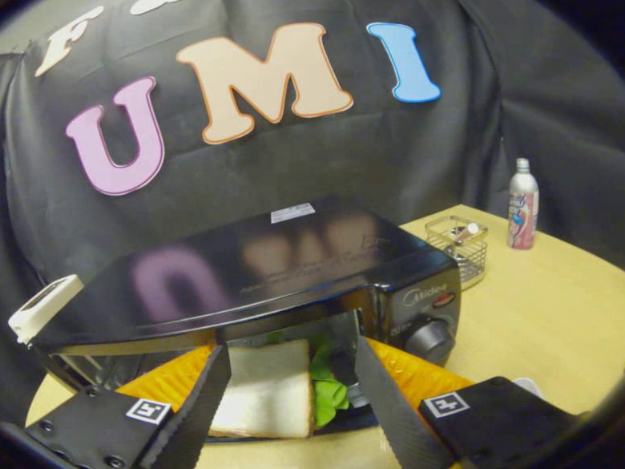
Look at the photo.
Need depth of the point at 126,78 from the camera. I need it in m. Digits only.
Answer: 0.415
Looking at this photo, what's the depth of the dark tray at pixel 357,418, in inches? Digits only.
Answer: 6.9
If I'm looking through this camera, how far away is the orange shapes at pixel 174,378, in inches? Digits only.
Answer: 3.3
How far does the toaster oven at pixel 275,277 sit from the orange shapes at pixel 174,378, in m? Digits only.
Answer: 0.084
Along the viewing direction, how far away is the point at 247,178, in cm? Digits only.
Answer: 59.1
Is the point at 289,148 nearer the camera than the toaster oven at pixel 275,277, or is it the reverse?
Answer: toaster oven at pixel 275,277
